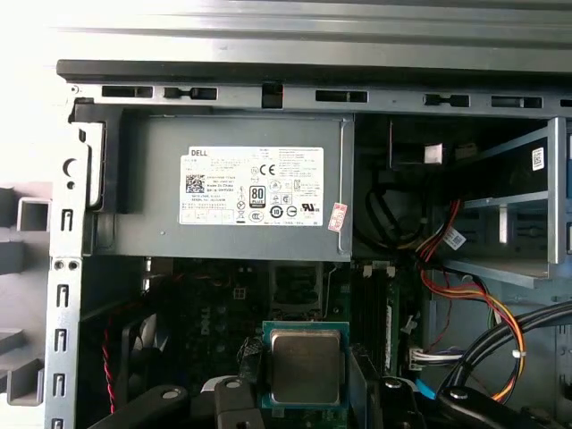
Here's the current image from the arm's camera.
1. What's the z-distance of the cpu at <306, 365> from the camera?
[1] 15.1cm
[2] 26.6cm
1
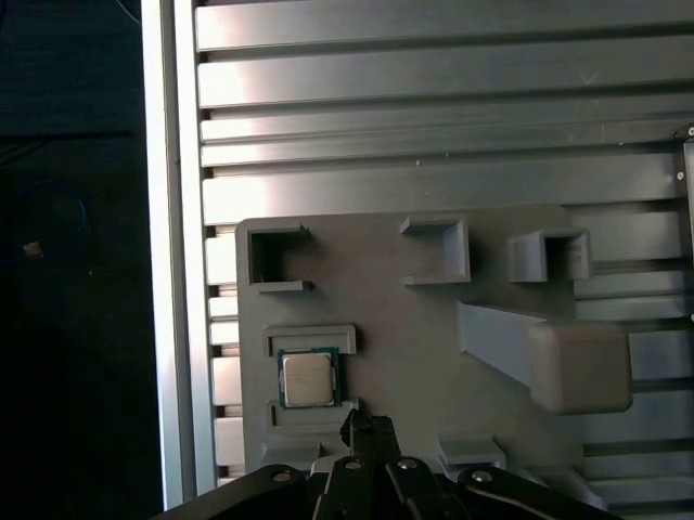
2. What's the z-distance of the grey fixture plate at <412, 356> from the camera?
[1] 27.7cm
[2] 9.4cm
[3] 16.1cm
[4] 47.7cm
1
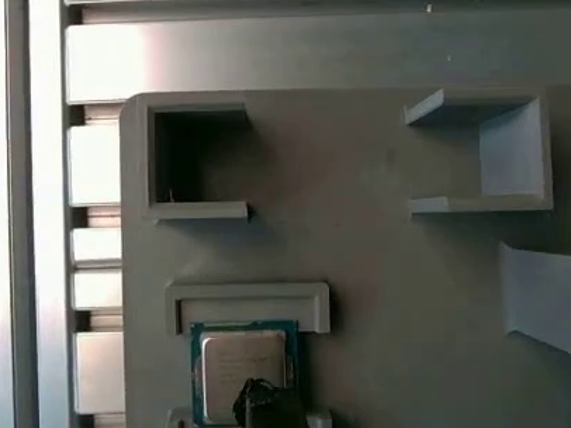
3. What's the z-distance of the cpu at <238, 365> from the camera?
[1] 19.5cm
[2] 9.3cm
1
